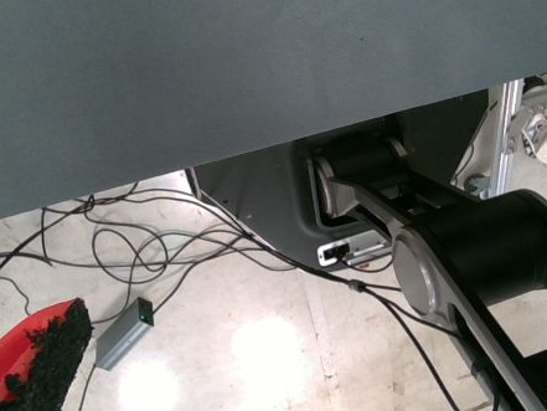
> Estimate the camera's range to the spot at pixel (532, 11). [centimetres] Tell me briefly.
Looks like 23.3 cm.
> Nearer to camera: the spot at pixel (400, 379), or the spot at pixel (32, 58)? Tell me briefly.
The closer one is the spot at pixel (32, 58).
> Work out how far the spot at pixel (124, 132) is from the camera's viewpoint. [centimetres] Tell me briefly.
Approximately 20.8 cm.
